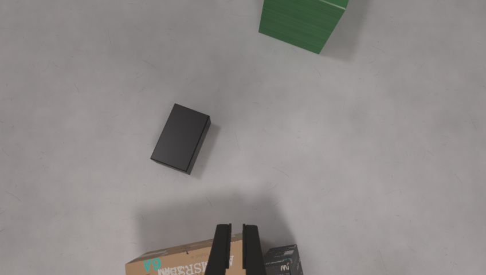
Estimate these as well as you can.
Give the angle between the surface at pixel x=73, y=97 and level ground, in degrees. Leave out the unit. 0
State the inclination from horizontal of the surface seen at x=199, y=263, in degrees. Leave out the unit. 0
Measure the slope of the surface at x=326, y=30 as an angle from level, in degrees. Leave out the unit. 90
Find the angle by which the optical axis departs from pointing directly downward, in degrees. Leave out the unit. 14
